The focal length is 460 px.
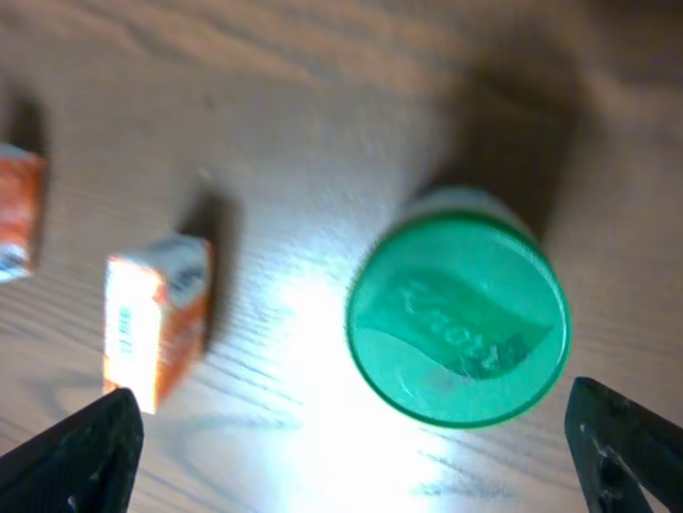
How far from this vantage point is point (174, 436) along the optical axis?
0.932 feet

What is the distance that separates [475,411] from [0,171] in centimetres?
25.0

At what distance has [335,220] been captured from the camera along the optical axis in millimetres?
224

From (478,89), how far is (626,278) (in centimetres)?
10.3

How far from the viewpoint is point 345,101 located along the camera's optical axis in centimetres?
20.8

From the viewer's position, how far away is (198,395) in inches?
10.68

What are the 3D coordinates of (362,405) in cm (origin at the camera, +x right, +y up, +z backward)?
(1.1, -7.9, -24.6)

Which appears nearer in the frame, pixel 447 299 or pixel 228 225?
pixel 447 299

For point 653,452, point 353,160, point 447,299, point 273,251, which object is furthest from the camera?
point 273,251

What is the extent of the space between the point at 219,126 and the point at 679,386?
244 millimetres

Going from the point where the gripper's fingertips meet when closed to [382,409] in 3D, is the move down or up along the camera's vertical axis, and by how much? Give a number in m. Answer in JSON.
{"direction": "down", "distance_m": 0.046}

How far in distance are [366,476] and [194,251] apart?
15.4 cm

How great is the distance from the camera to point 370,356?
0.144m

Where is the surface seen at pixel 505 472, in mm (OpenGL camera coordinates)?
(84, -110, -234)

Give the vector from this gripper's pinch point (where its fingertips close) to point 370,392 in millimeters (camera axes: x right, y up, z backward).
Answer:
(15, -37, -148)

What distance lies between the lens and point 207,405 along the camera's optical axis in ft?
0.891

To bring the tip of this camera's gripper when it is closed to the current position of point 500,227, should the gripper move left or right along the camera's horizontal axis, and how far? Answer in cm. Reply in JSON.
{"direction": "right", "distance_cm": 4.4}

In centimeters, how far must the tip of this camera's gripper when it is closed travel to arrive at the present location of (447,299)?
5.4

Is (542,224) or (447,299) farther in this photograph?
(542,224)

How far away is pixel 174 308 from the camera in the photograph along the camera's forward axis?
8.23 inches

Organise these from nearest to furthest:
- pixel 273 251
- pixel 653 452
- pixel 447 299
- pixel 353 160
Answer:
1. pixel 653 452
2. pixel 447 299
3. pixel 353 160
4. pixel 273 251

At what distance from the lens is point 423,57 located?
196 mm

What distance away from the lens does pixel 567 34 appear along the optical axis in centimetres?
18.1

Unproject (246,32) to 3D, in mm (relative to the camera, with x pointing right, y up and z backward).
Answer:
(-44, 103, -211)

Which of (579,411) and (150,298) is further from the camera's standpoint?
(150,298)

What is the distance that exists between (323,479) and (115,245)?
6.98 inches

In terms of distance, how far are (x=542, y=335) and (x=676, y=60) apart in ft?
0.418
